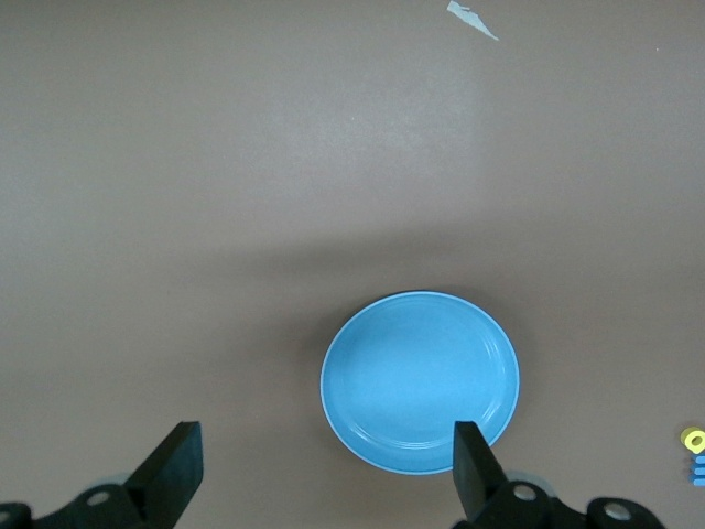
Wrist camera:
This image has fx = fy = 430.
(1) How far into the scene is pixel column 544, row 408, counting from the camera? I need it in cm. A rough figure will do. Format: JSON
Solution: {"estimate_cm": 45}
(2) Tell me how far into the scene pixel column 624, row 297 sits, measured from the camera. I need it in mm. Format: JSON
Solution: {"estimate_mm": 427}
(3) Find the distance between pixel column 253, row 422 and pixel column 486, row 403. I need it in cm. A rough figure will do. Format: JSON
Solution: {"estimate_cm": 25}
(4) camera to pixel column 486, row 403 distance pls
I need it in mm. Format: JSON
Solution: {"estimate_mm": 441}
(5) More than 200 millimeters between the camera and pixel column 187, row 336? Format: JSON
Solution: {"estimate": true}
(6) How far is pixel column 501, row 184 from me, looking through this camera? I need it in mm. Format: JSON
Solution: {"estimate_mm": 408}
